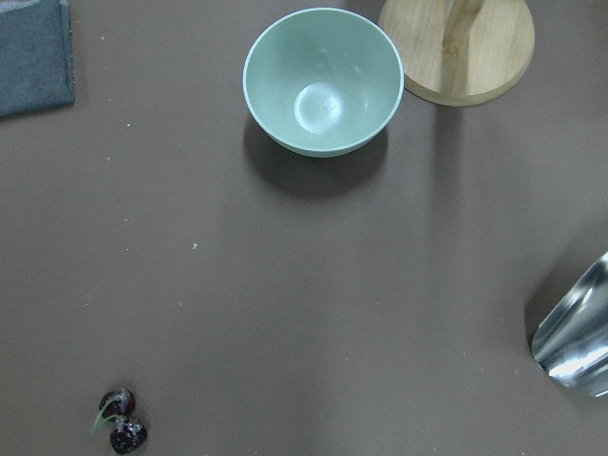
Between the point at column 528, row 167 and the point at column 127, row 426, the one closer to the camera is the point at column 127, row 426.
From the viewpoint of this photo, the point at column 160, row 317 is 383 millimetres away.
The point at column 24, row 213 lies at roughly 408 millimetres from the camera.
